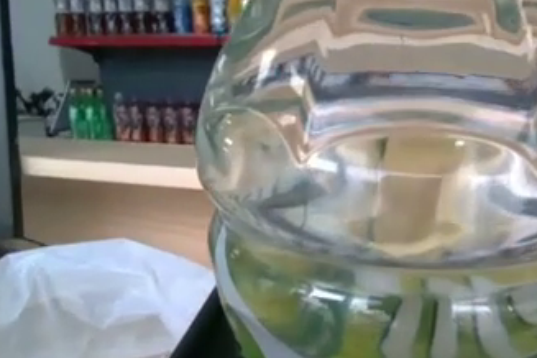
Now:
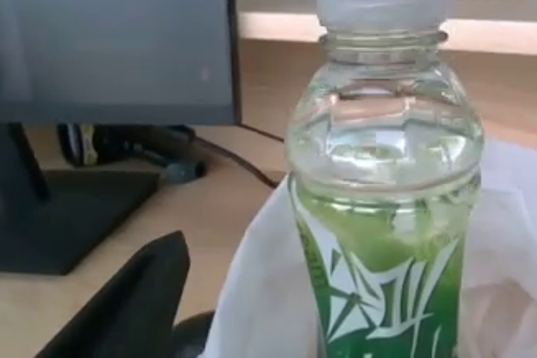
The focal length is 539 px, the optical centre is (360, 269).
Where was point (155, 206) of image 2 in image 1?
out of view
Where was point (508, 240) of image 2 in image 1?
[140, 308]
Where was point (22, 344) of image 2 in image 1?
out of view
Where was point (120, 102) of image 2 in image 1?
out of view
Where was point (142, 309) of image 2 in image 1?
on the gripper
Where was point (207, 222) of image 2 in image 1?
out of view
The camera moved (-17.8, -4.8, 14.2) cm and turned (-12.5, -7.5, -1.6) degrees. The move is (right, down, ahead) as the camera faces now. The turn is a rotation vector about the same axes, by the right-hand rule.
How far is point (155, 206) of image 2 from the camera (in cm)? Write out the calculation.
Match in image 1: out of view, so can't triangulate
Estimated depth ~ 51.6 cm
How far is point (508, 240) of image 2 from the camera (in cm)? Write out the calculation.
Match in image 1: (140, 308)
Lens distortion: small
With the camera's turn undone = (140, 308) rotated by (12.5, 7.5, 1.6) degrees = (218, 185)
Disparity in x = 218 - 508 = -290 px
Pixels from centre = 218 - 360 = -142 px
Depth = (focal length * move right - pixels from centre * move ahead) / disparity = (539 * (-17.8) - (-142) * 14.2) / (-290) = (-9594.2 - (-2016.4)) / (-290) = -7577.8 / (-290) = 26.1 cm
